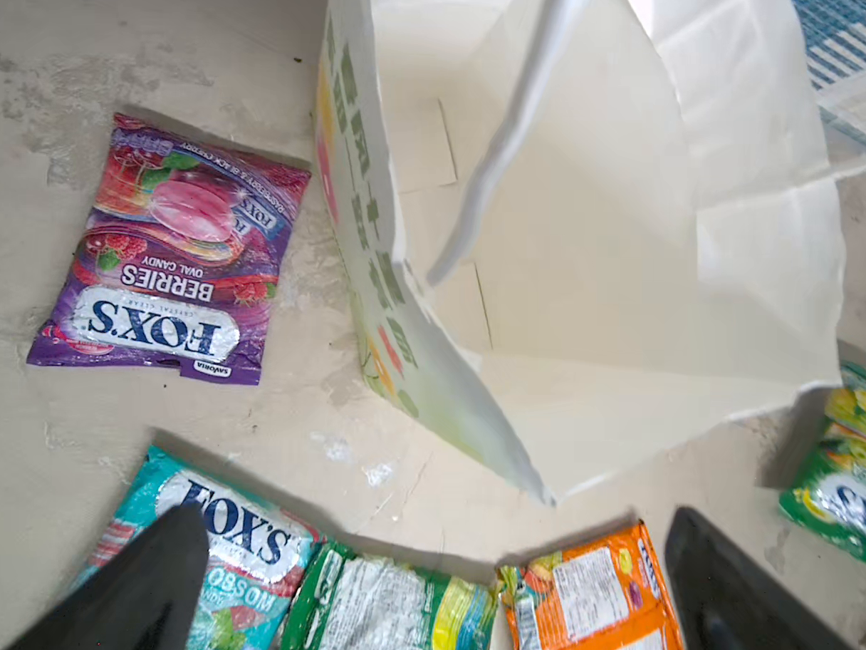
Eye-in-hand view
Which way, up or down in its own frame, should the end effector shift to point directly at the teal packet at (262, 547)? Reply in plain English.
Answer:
In gripper coordinates, pointing straight at the teal packet at (262, 547) requires the gripper to move down.
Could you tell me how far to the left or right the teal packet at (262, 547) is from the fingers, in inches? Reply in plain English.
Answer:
With respect to the gripper tips, the lateral displacement of the teal packet at (262, 547) is 4.2 in left.
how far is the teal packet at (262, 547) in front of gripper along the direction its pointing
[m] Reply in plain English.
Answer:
To be level with the teal packet at (262, 547), the gripper must still advance 0.140 m.
